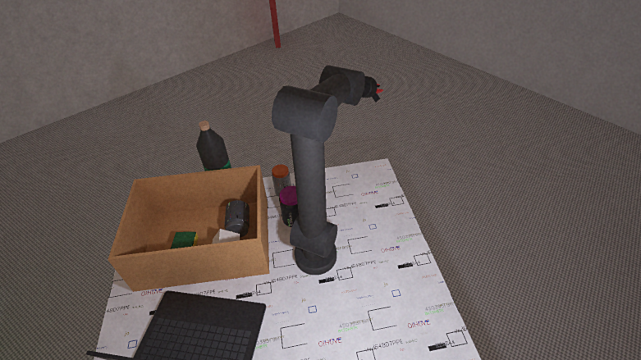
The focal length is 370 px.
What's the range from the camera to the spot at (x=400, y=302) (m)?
1.05 metres.

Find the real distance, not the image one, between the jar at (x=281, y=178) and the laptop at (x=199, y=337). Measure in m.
0.54 metres.

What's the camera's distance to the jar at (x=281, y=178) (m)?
1.27 metres.

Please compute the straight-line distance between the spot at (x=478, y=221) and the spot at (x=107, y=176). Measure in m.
2.44 metres.

